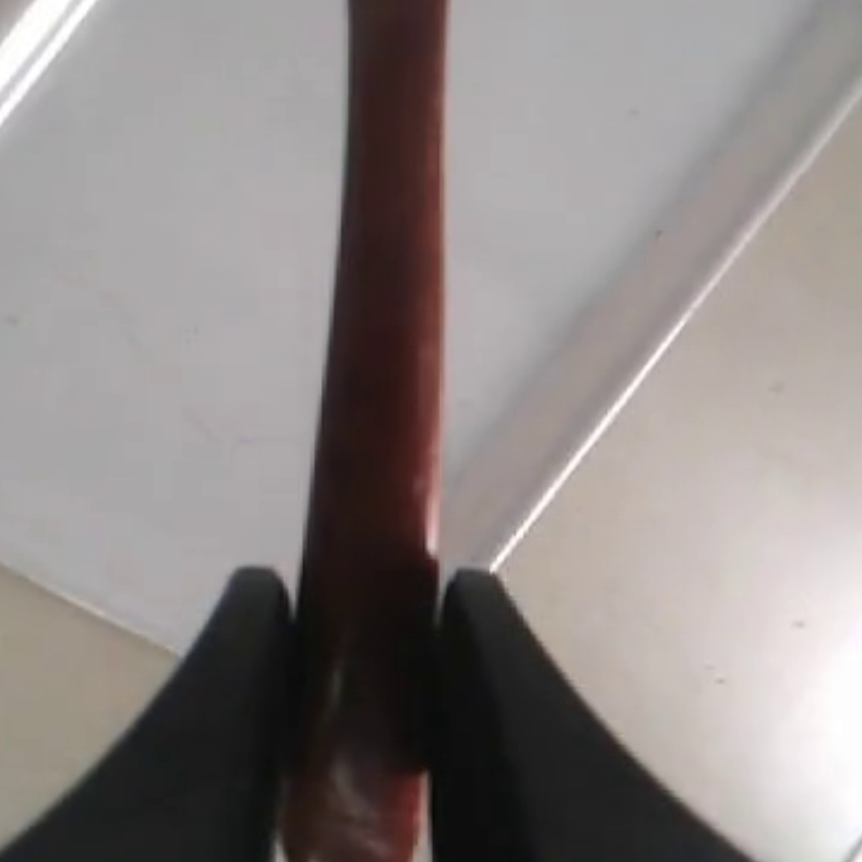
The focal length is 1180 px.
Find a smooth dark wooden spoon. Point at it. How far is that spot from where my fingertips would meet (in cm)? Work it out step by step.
Where the fingertips would meet: pixel (363, 666), depth: about 12.0 cm
Smooth dark wooden spoon: pixel (370, 529), depth: about 10.7 cm
Forward = object depth - fingertip depth = 10.7 - 12.0 = -1.3 cm
Right of the fingertips: about 0.1 cm
Down from the fingertips: about -1.6 cm
Straight-line distance = sqrt(forward^2 + right^2 + down^2) = sqrt((-1.3)^2 + 0.1^2 + (-1.6)^2) = 2.1 cm
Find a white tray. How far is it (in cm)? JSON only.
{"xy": [46, 330], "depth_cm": 26.3}
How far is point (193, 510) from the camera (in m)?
0.294
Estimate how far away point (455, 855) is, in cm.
9.8
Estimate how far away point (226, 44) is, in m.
0.261
